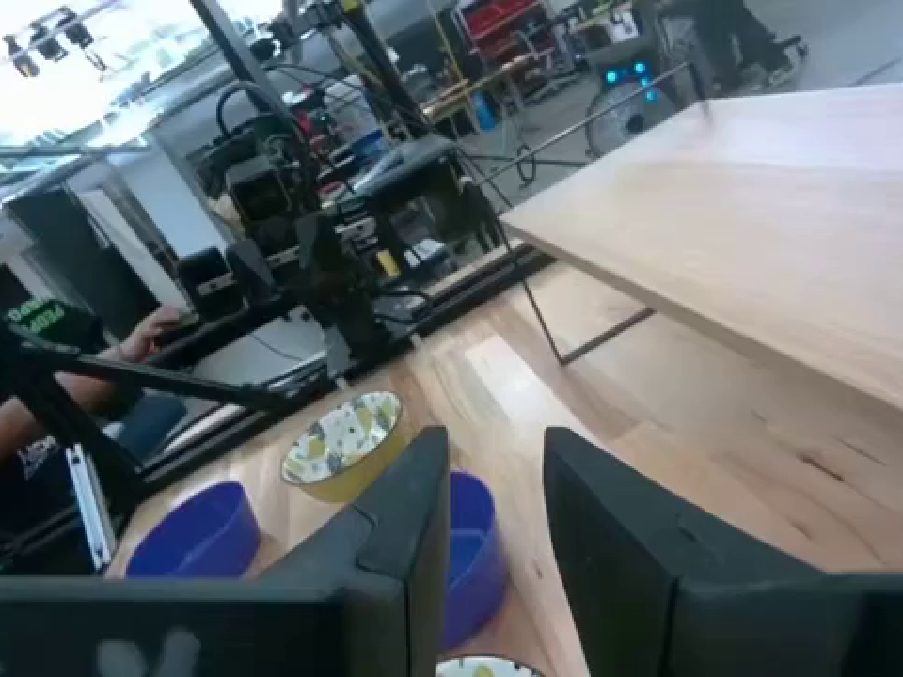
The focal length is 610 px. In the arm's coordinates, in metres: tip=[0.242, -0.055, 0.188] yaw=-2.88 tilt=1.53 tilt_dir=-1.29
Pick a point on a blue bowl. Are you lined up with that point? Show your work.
Blue bowl: pixel (478, 565)
Going straight down, the gripper lands at: (602, 659)
Offset right in the picture: about -0.064 m
Offset up in the picture: about 0.160 m
Picture right, in the arm's axes = (cos(yaw), sin(yaw)) = (cos(-2.88), sin(-2.88)) = (-0.966, -0.259)
Picture up, in the arm's axes = (-sin(yaw), cos(yaw)) = (0.259, -0.966)
Move = offset right * picture right + offset up * picture up = -0.064 * (-0.966, -0.259) + 0.160 * (0.259, -0.966) = (0.103, -0.138) m
Goal = tip + move = (0.242, -0.055) + (0.103, -0.138) = (0.345, -0.193) m
Distance to move = sqrt(0.103^2 + (-0.138)^2) = 0.172 m
Lined up (within 0.02 m)? 0.172 >= 0.02, so no
